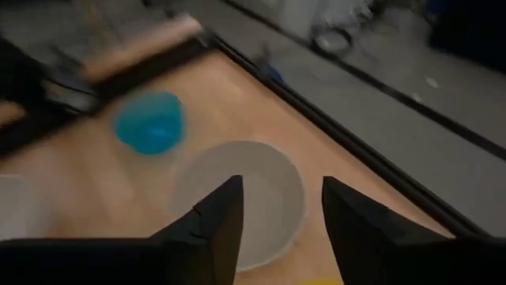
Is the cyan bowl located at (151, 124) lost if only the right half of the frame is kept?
Yes.
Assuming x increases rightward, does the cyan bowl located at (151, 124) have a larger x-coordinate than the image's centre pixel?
No.
